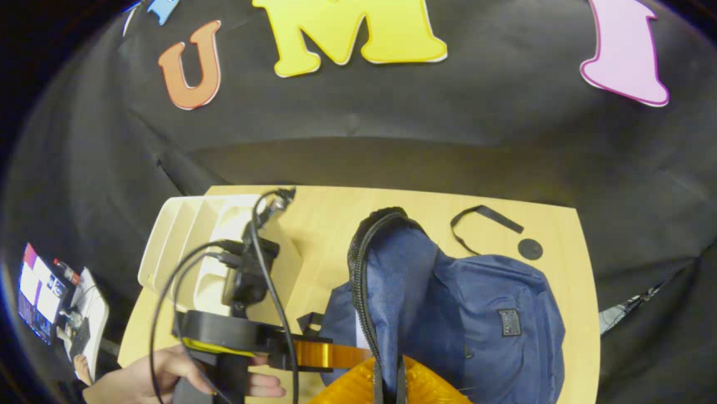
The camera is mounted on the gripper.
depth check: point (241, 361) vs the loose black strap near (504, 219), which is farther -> The loose black strap near (504, 219)
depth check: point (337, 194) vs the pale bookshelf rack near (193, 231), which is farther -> Point (337, 194)
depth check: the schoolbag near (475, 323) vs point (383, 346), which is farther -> The schoolbag near (475, 323)
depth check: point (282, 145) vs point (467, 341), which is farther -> Point (282, 145)
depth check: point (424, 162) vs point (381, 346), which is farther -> Point (424, 162)
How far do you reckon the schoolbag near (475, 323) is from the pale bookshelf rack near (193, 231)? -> 54.5 cm
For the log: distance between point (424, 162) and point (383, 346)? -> 48.2 cm
